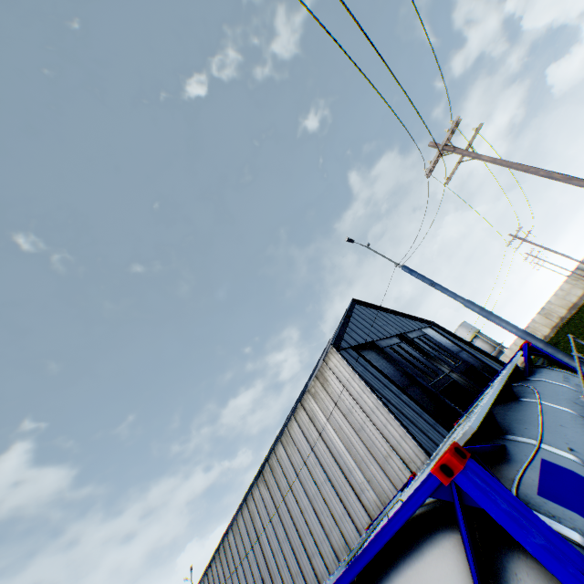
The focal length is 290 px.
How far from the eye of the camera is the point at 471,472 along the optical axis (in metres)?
2.08

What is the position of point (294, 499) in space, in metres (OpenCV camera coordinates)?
(0.18, 15.95, 22.44)

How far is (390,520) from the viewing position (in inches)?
97.1

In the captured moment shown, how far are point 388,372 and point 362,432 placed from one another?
6.07 meters

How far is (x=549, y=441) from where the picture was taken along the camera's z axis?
3354 mm

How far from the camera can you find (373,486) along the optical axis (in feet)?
56.1

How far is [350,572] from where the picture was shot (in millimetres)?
2721

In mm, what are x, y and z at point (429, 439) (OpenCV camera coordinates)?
(7834, 8406, 16656)

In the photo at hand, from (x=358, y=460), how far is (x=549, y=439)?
17254 millimetres

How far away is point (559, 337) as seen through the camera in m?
35.3

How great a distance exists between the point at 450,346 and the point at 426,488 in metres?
35.5

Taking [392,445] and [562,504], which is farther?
[392,445]

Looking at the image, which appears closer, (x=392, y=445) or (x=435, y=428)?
(x=392, y=445)

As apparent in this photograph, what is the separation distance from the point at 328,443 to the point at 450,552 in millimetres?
19897

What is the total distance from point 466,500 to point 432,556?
72 cm

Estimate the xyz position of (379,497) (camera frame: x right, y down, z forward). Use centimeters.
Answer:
(500, 1180, 1675)

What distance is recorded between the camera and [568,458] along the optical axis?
3043 millimetres

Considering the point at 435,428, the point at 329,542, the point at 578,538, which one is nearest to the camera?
the point at 578,538

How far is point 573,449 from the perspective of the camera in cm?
325

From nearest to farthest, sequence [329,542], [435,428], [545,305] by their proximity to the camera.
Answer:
[435,428] < [329,542] < [545,305]

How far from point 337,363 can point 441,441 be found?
24.6ft

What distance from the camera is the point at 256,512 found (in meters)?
26.2

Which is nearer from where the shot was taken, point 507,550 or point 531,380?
point 507,550
